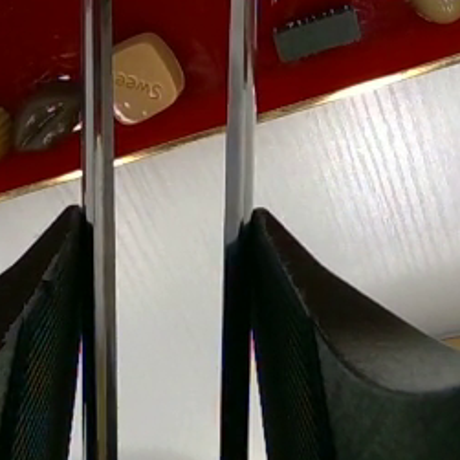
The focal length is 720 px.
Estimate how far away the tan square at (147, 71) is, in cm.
23.1
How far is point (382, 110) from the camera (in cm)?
23.7
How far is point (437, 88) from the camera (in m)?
0.231
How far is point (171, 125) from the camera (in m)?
0.235
